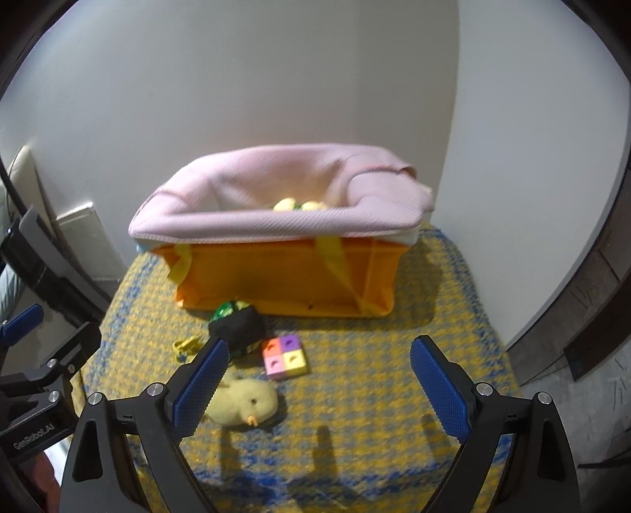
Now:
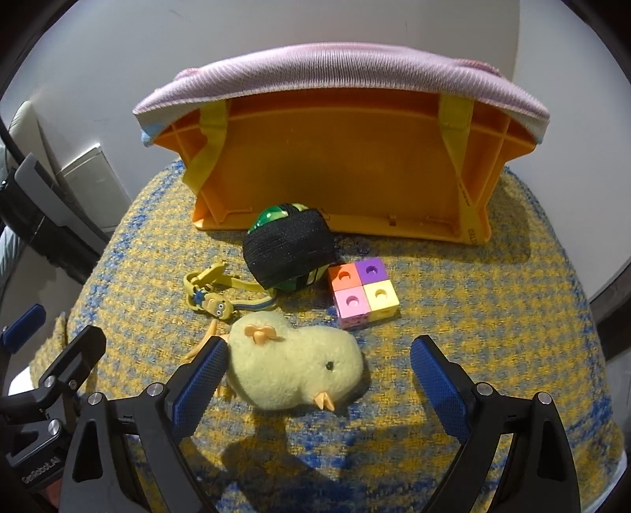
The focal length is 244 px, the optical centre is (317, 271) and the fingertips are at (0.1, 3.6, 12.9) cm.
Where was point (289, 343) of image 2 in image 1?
[231, 388]
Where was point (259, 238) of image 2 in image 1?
[215, 327]
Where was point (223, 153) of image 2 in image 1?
[192, 265]
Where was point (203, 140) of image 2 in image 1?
[178, 257]
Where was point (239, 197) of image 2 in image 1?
[207, 287]
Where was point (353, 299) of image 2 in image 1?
[276, 362]
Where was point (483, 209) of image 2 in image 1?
[381, 291]
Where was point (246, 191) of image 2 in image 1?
[210, 285]
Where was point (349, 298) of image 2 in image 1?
[273, 362]
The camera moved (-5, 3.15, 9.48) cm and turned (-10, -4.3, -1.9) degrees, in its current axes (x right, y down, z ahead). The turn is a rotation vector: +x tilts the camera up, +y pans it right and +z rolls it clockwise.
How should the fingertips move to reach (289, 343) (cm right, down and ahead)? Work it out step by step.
In image 1: (231, 388)
Lens distortion: too large to triangulate
Depth ~ 11.1 cm
Right of the camera = (x - centre x) * depth / focal length = (289 - 317) * 11.1 / 244 = -1.3 cm
Down from the camera = (y - centre y) * depth / focal length = (343 - 271) * 11.1 / 244 = 3.3 cm
Offset = (right, down, depth) - fingertips = (-1.3, 3.3, 11.1) - (0.1, 3.6, 12.9) = (-1.4, -0.3, -1.8) cm
If I closed now, would that point be between the fingertips? yes
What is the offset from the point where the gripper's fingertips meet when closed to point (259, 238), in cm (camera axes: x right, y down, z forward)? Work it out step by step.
In image 1: (215, 327)
Lens distortion: too large to triangulate
Depth ~ 14.3 cm
Right of the camera = (x - centre x) * depth / focal length = (259 - 317) * 14.3 / 244 = -3.4 cm
Down from the camera = (y - centre y) * depth / focal length = (238 - 271) * 14.3 / 244 = -1.9 cm
Offset = (right, down, depth) - fingertips = (-3.4, -1.9, 14.3) - (0.1, 3.6, 12.9) = (-3.5, -5.5, 1.4) cm
If I closed now, would that point be between the fingertips? no
